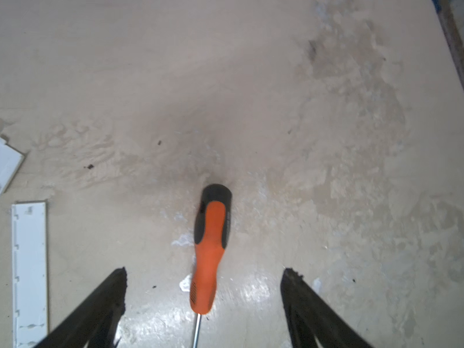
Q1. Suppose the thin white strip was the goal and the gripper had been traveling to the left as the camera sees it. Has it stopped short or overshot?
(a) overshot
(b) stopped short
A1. (b)

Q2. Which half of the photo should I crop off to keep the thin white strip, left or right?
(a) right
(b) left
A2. (a)

